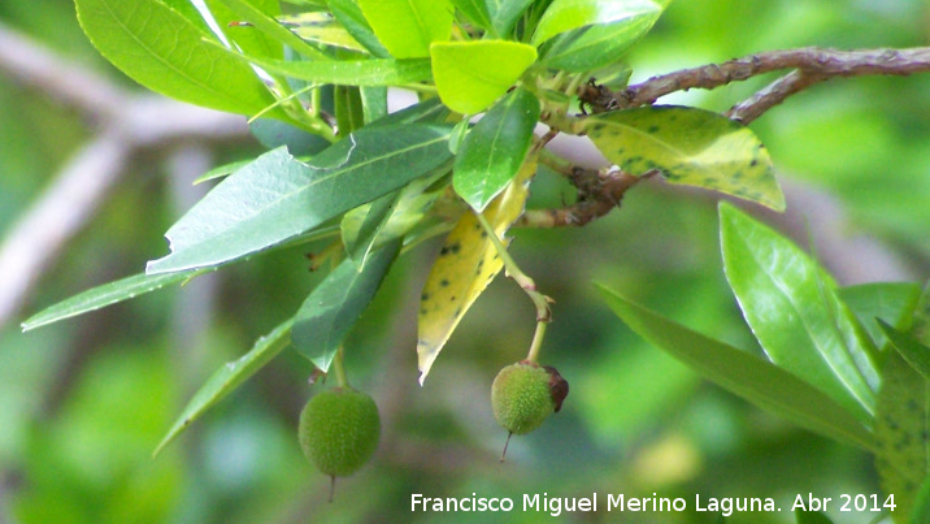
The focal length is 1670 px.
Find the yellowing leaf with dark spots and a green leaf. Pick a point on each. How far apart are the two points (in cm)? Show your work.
Yellowing leaf with dark spots: pixel (464, 268), depth ≈ 35.6 cm
Green leaf: pixel (300, 194), depth ≈ 33.4 cm
Offset across the image ≈ 3.7 cm
Depth offset = 35.6 - 33.4 = 2.2 cm
Distance = √(offset across the image² + depth offset²) = √(3.7² + 2.2²) = 4.3 cm
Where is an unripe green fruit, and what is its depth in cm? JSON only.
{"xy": [339, 431], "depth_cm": 38.2}
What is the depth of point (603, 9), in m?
0.31
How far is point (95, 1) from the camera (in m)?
0.33
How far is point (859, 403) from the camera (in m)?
0.39
